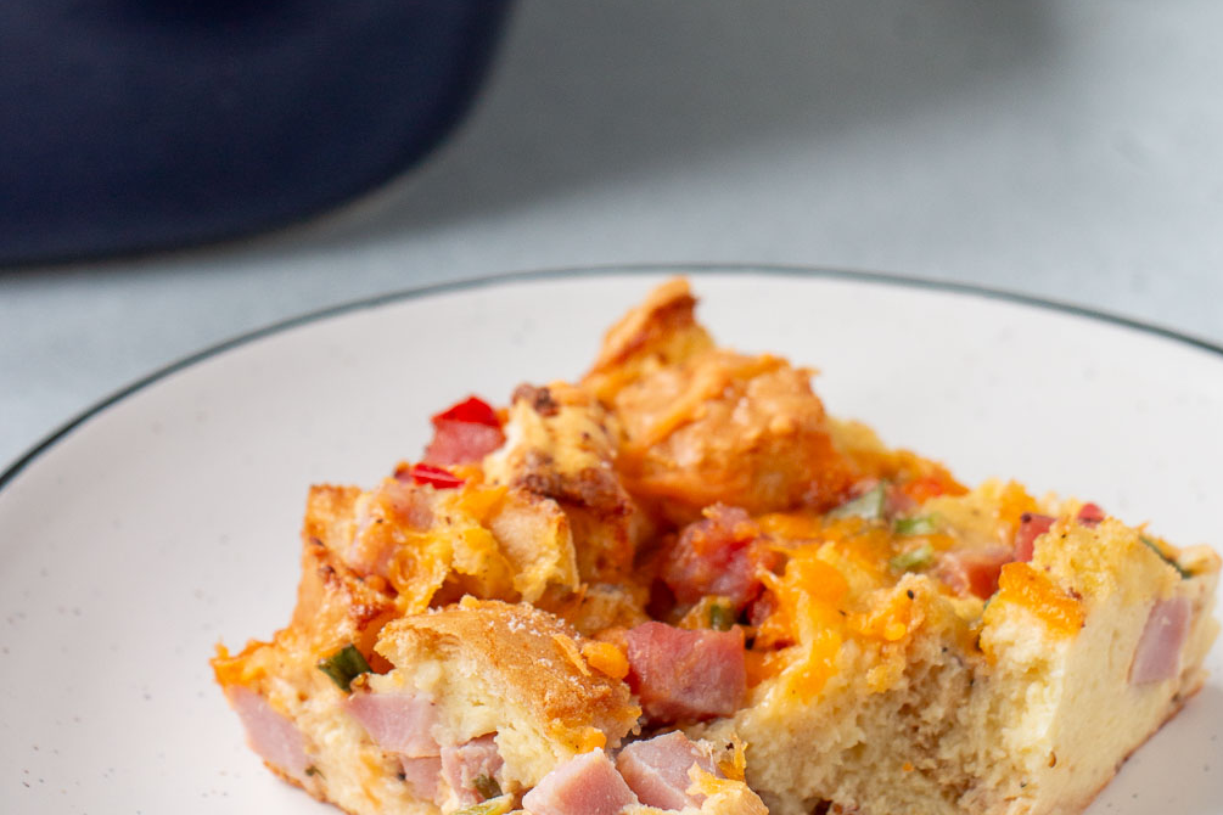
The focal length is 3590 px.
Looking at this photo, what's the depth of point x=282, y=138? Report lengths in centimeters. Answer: 57.5 centimeters
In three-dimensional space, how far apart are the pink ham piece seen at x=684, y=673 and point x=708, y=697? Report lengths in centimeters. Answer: 0.4 centimeters
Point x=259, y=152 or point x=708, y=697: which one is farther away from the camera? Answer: Point x=259, y=152
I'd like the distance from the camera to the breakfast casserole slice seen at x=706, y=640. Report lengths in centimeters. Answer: 41.6 centimeters
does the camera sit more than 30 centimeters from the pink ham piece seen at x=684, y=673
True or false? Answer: True
